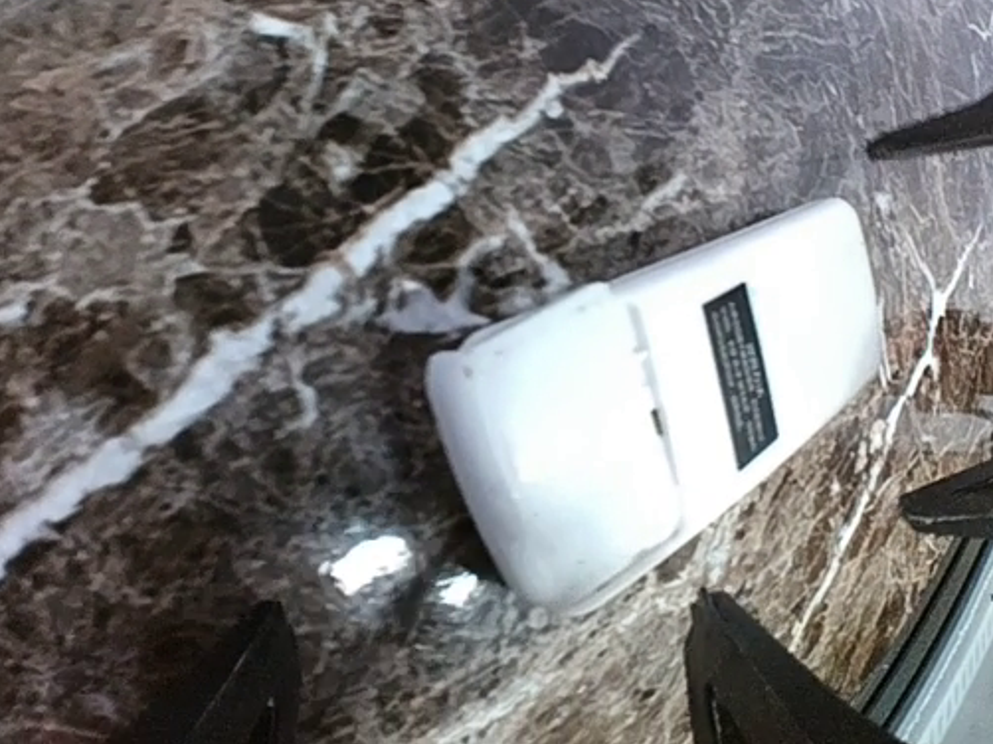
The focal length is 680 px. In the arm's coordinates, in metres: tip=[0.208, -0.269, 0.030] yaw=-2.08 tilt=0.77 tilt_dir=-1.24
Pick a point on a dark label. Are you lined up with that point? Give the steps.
Dark label: at (728, 315)
Going straight down, the gripper lands at: (426, 595)
Error right in the image ≈ 0.060 m
Error up in the image ≈ 0.050 m
Image right, in the arm's axes = (cos(yaw), sin(yaw)) = (cos(-2.08), sin(-2.08)) = (-0.487, -0.873)
Image up, in the arm's axes = (-sin(yaw), cos(yaw)) = (0.873, -0.487)
Move = error right * image right + error up * image up = 0.060 * (-0.487, -0.873) + 0.050 * (0.873, -0.487) = (0.014, -0.077) m
New position = tip + move = (0.208, -0.269) + (0.014, -0.077) = (0.222, -0.346) m
Distance to move = sqrt(0.014^2 + (-0.077)^2) = 0.078 m
Lined up (within 0.02 m)? 0.078 >= 0.02, so no
